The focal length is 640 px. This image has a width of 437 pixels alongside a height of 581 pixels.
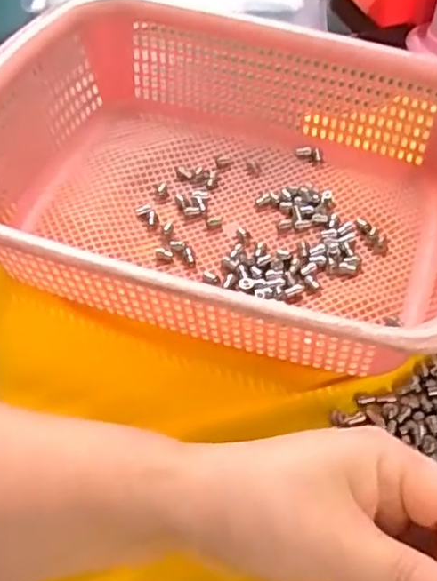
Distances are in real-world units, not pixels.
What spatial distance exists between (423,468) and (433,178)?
24.6 cm

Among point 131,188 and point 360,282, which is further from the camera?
point 131,188

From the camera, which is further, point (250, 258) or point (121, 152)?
point (121, 152)

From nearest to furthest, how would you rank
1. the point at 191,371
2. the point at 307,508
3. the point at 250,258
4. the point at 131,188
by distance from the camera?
the point at 307,508 → the point at 191,371 → the point at 250,258 → the point at 131,188

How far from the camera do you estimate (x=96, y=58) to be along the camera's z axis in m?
0.451

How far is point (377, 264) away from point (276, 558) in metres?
0.221

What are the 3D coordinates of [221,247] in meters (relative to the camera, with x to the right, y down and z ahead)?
(0.002, -0.026, 0.395)

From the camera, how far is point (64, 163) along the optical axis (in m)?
0.432

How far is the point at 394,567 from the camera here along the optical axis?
0.196 metres

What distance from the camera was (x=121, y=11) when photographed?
0.432 metres

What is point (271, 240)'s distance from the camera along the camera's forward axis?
397mm

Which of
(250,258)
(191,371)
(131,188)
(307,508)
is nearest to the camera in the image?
(307,508)

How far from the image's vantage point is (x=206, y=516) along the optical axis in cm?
21.9

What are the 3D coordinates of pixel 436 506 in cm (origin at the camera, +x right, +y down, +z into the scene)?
(7.4, 7.4, 20.8)

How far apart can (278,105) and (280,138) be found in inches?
0.85

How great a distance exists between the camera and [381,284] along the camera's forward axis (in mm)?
378

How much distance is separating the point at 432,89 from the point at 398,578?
307mm

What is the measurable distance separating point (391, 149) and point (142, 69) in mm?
178

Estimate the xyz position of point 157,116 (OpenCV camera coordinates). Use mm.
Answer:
(-42, -122, 466)

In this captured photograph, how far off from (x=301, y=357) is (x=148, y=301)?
0.083 meters

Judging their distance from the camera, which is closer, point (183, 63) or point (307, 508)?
point (307, 508)

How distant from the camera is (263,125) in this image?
454 mm

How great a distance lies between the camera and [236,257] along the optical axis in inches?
15.31
